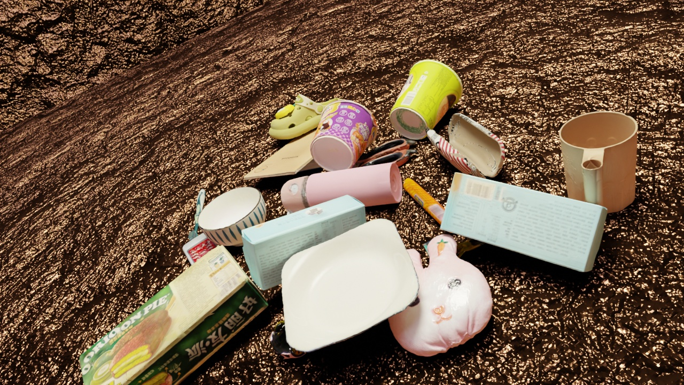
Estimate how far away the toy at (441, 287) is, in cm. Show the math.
Endpoints: (439, 234), (439, 353)
Actual size ≈ 14.0 cm
Size in the image = 353 − 234 = 119 px
Focal length ≈ 490 px
Depth = focal length × actual size / size in the image = 490 × 14.0 / 119 = 57.6 cm
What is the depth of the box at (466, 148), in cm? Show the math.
Endpoints: (429, 129), (495, 176)
Actual size ≈ 13.0 cm
Size in the image = √((495 − 429)² + (176 − 129)²) = 81 px
Depth = focal length × actual size / size in the image = 490 × 13.0 / 81 = 78.6 cm
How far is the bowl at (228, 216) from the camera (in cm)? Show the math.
Endpoints: (198, 217), (266, 217)
Actual size ≈ 11.6 cm
Size in the image = 266 − 198 = 68 px
Depth = focal length × actual size / size in the image = 490 × 11.6 / 68 = 83.6 cm
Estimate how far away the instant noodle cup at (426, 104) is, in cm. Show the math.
Endpoints: (444, 63), (408, 138)
Actual size ≈ 15.6 cm
Size in the image = √((444 − 408)² + (138 − 63)²) = 83 px
Depth = focal length × actual size / size in the image = 490 × 15.6 / 83 = 92.1 cm
